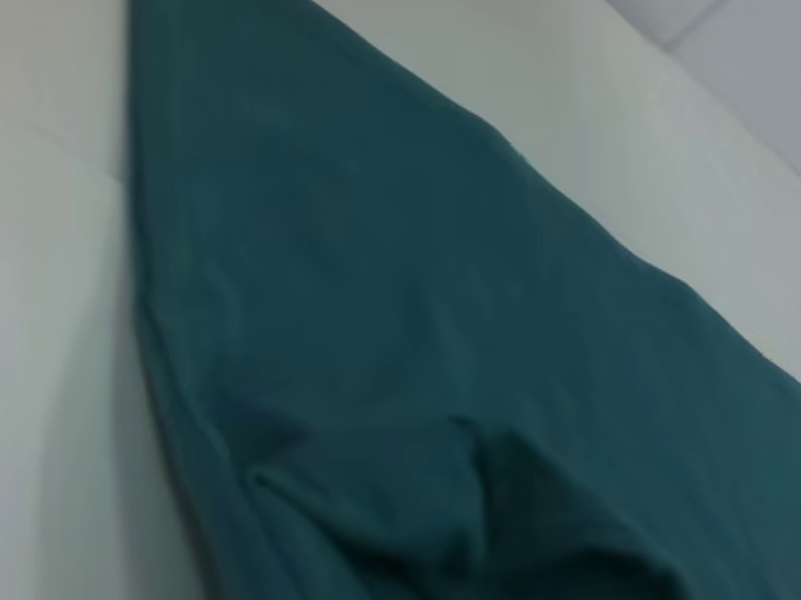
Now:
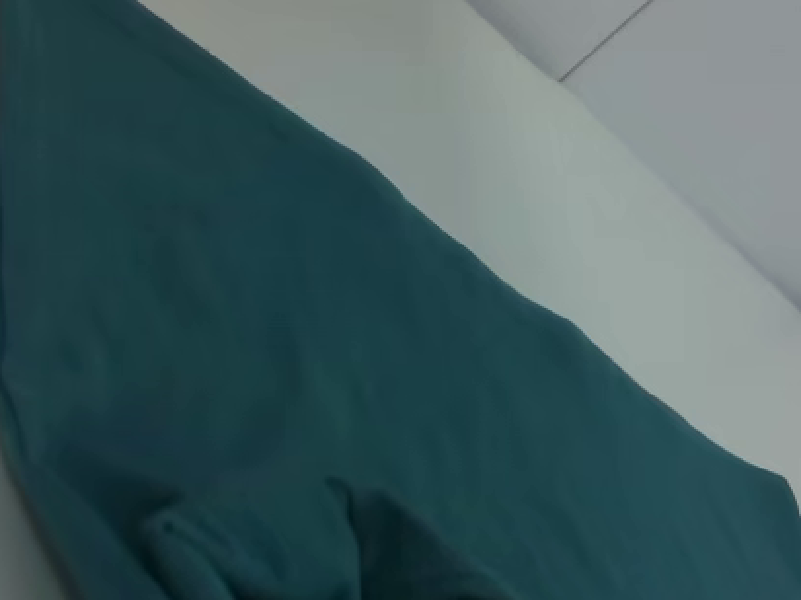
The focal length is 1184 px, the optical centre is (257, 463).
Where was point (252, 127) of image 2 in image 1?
[372, 85]
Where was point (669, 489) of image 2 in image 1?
[791, 457]
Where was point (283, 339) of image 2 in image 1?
[407, 290]
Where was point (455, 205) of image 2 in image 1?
[570, 168]
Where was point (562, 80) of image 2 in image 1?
[666, 49]
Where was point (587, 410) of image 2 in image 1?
[707, 374]
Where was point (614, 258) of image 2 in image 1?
[731, 227]
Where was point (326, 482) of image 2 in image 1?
[452, 428]
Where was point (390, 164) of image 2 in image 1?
[506, 126]
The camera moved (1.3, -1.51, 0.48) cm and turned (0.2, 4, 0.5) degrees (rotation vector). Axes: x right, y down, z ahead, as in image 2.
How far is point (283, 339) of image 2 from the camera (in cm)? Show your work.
In image 1: (407, 290)
Lens distortion: small
With the camera's turn undone = (407, 290) rotated by (-0.2, -4, -0.5) degrees = (322, 294)
Disparity in y = 294 - 339 = -45 px
Pixels from centre = 294 - 463 = -169 px
Depth = (focal length * move down - pixels from centre * move ahead) / disparity = (1184 * (-1.51) - (-169) * 0.48) / (-45) = (-1787.84 - (-81.12)) / (-45) = -1706.72 / (-45) = 37.9 cm
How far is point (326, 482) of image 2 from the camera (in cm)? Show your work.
In image 1: (452, 428)
Lens distortion: small
With the camera's turn undone = (452, 428) rotated by (-0.2, -4, -0.5) degrees = (368, 431)
Disparity in y = 431 - 482 = -51 px
Pixels from centre = 431 - 463 = -32 px
Depth = (focal length * move down - pixels from centre * move ahead) / disparity = (1184 * (-1.51) - (-32) * 0.48) / (-51) = (-1787.84 - (-15.36)) / (-51) = -1772.48 / (-51) = 34.8 cm
